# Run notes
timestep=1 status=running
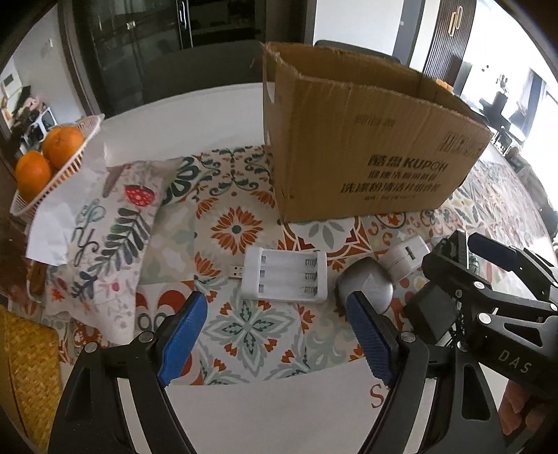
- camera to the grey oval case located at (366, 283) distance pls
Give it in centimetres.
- 16.7 cm
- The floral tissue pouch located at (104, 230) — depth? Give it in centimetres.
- 15.0 cm
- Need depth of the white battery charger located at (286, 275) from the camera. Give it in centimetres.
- 19.1 cm
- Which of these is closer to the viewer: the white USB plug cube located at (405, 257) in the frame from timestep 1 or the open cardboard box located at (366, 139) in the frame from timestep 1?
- the open cardboard box
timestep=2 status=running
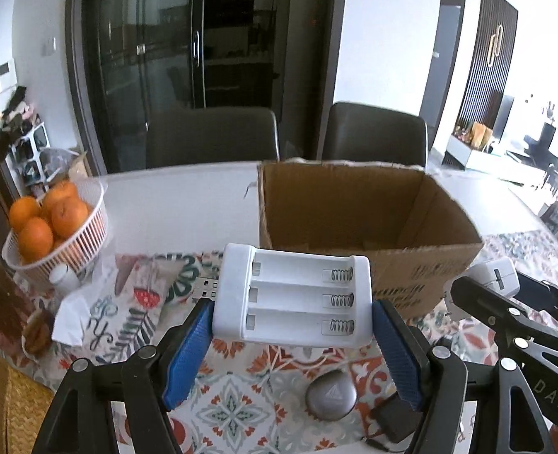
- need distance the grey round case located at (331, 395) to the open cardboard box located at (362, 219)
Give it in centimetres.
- 24.5 cm
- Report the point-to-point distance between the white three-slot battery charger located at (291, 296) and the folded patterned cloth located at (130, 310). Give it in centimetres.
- 22.9 cm
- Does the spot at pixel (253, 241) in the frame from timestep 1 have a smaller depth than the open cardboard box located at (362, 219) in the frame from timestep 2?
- yep
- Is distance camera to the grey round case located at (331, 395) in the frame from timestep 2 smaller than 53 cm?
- yep
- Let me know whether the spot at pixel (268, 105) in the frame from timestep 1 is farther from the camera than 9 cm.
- yep
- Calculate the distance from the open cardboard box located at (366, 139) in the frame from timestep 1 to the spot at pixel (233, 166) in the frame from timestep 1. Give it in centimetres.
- 18.6 cm
